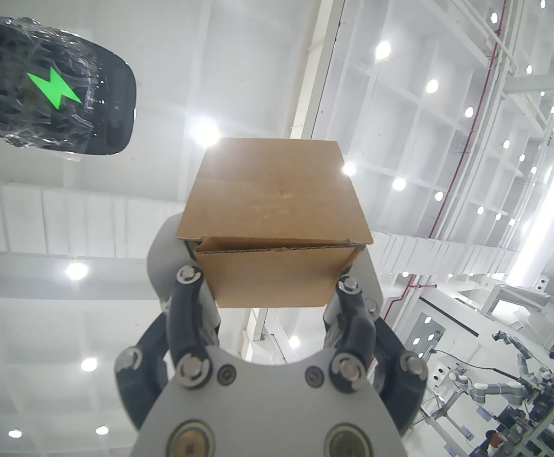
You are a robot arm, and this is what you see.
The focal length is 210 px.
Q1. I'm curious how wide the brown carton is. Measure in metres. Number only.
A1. 0.083

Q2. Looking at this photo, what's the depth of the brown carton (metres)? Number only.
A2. 0.096

